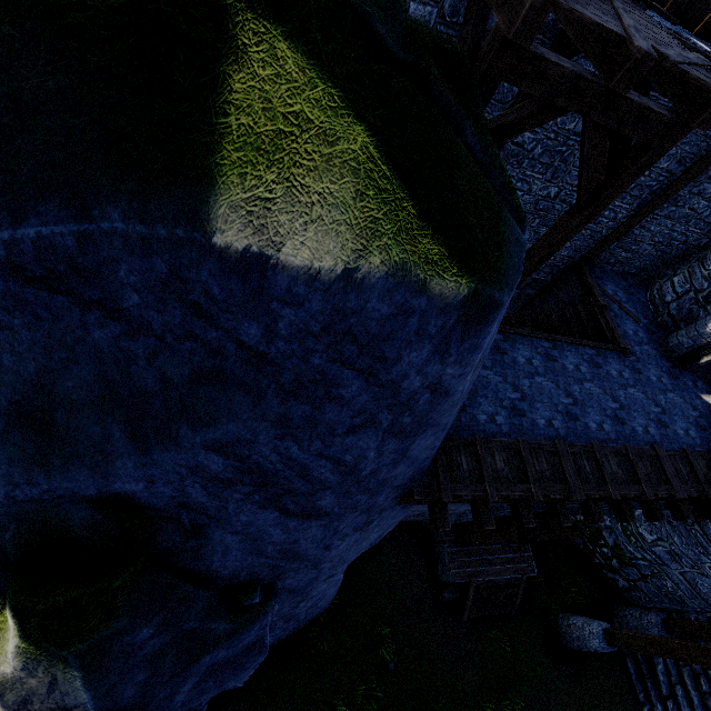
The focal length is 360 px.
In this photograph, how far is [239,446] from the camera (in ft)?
12.8

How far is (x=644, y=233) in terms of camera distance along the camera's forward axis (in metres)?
10.5

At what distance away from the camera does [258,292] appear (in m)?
2.94

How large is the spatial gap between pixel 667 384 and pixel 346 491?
1004 cm

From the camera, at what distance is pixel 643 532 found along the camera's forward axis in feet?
35.9

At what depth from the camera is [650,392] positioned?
30.7ft

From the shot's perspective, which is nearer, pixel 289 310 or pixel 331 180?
pixel 331 180

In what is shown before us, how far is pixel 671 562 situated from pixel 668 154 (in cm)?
1137

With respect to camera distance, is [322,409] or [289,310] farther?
[322,409]

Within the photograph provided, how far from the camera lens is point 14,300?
2.84 metres

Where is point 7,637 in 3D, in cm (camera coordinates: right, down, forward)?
(-428, 346, 437)

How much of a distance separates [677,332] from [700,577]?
7100 millimetres

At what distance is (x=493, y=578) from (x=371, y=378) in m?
10.4

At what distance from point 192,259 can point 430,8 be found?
4254 mm

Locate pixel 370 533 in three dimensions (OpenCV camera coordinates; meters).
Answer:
(0.29, 3.41, 6.80)

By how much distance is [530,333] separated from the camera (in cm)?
874

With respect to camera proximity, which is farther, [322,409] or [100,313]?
[322,409]

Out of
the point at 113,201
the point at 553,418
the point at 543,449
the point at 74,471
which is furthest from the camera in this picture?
the point at 553,418

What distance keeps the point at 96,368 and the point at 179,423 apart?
90cm

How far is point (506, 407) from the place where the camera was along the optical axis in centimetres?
746

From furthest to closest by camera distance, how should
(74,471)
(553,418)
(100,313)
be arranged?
(553,418) → (74,471) → (100,313)

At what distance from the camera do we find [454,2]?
4.32m

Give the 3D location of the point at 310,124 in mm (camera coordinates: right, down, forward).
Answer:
(-336, -1724, 2658)
